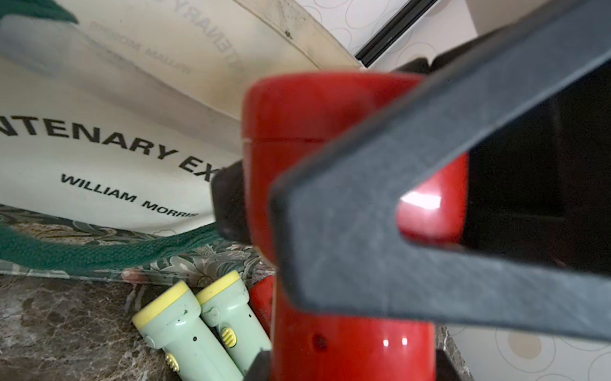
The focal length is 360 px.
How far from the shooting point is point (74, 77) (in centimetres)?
15.0

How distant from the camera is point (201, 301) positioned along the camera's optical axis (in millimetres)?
344

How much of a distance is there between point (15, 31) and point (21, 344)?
0.225 m

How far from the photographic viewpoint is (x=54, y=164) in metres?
0.199

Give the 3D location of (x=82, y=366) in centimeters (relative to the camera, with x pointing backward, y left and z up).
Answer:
(-28.9, 15.8, -11.8)

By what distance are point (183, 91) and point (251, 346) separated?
0.839ft

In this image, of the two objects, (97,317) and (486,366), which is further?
(486,366)

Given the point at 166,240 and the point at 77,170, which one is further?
the point at 166,240

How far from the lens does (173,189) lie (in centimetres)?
22.8

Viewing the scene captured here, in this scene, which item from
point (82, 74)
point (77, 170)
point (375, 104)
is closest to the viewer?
point (375, 104)

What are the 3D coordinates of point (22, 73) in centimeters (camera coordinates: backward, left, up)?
(-14.9, 10.7, 4.3)

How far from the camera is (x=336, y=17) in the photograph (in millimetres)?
697

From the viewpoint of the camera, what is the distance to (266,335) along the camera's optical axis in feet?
1.195

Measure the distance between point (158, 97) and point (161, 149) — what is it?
1.68 inches

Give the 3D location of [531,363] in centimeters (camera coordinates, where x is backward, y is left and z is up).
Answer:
(-66.4, -43.5, -31.0)

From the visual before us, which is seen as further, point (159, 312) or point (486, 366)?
point (486, 366)

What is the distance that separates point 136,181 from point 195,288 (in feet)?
0.602

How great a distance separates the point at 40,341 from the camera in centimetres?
28.1

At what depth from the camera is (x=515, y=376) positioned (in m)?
0.683

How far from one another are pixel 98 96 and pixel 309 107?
138 millimetres

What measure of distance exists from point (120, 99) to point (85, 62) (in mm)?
21

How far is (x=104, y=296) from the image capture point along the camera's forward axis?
0.321 m

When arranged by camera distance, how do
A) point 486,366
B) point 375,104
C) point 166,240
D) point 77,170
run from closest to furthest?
point 375,104 → point 77,170 → point 166,240 → point 486,366
